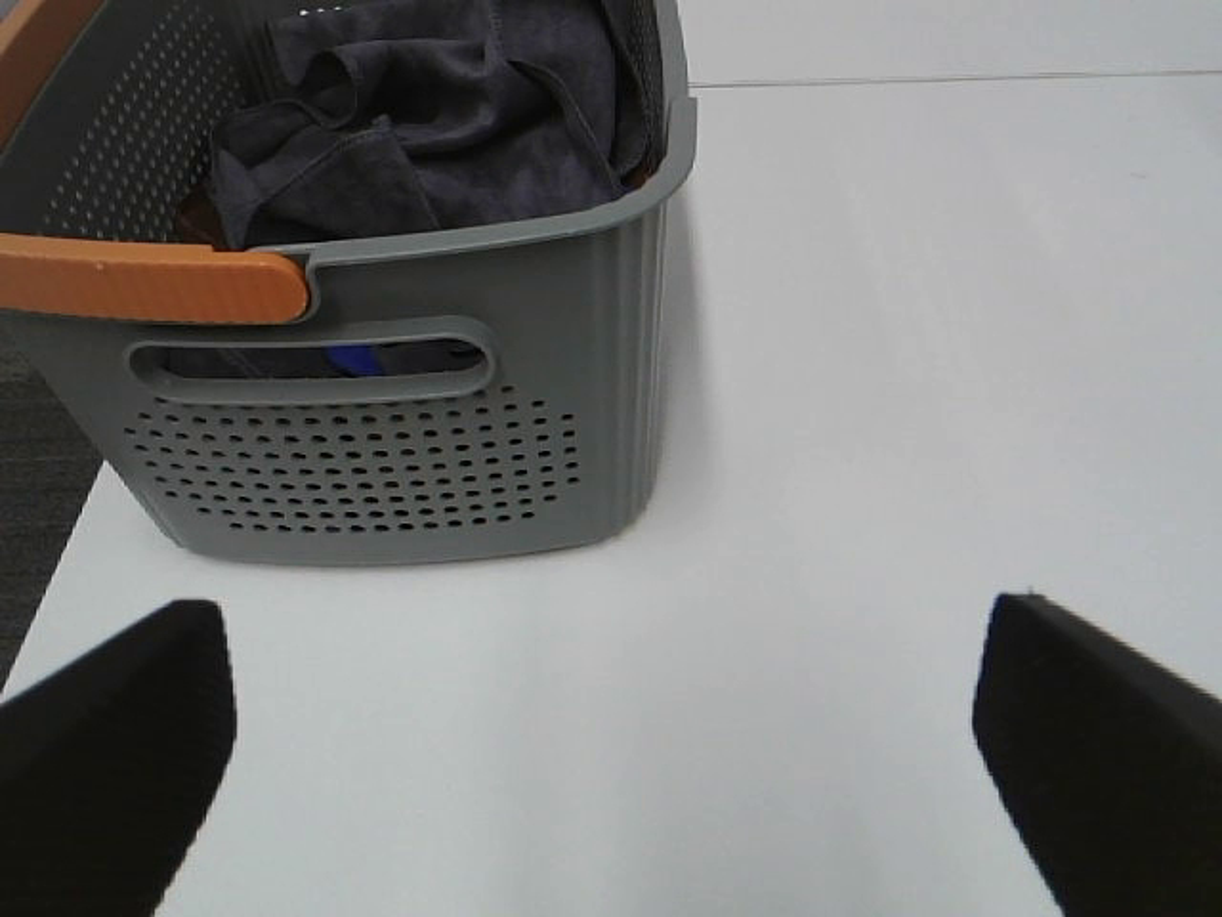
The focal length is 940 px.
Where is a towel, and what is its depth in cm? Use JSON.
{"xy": [430, 115], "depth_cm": 53.5}
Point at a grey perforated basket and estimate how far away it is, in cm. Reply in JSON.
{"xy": [403, 469], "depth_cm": 36.5}
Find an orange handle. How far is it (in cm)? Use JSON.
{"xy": [155, 285], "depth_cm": 27.9}
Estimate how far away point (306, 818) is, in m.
0.356
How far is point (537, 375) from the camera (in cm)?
33.2
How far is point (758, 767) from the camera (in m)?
0.363
